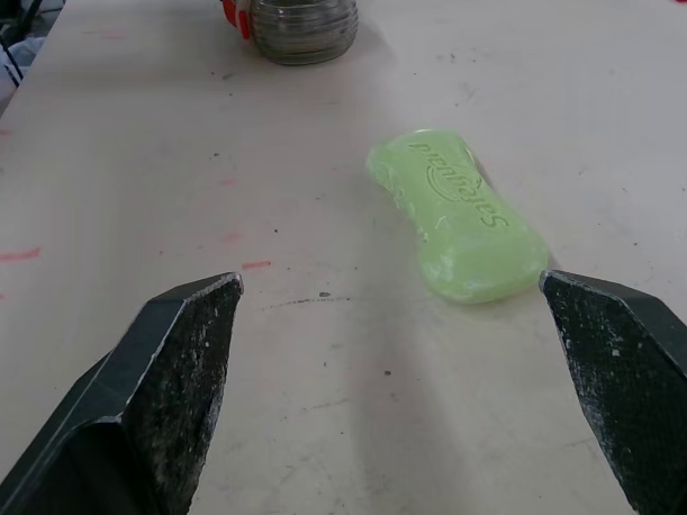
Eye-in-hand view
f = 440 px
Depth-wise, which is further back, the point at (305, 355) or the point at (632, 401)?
The point at (305, 355)
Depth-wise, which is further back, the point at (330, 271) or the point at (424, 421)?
The point at (330, 271)
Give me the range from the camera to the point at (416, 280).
About 18.9 centimeters
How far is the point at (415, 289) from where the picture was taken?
About 18.5 centimeters
